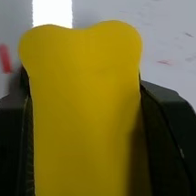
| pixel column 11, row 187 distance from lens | 62 mm. |
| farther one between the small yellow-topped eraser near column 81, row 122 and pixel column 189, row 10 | Pixel column 189, row 10. |
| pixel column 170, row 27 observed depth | 122 mm. |
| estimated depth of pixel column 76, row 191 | 84 mm. |
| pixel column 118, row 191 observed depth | 86 mm. |
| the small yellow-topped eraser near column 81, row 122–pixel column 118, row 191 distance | 18 mm. |
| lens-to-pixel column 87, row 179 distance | 85 mm. |
